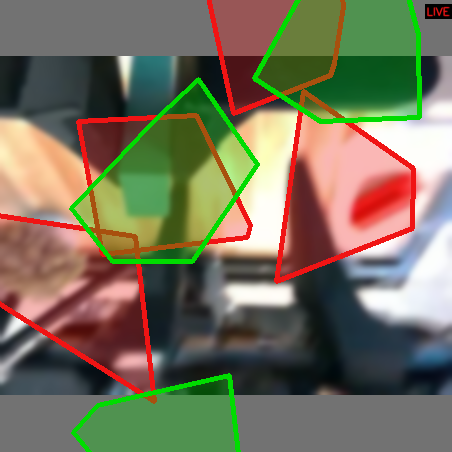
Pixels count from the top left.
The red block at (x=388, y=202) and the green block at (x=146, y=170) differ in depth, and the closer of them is the green block.
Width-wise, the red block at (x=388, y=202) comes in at 41 mm.
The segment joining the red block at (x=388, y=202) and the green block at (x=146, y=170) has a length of 412 mm.
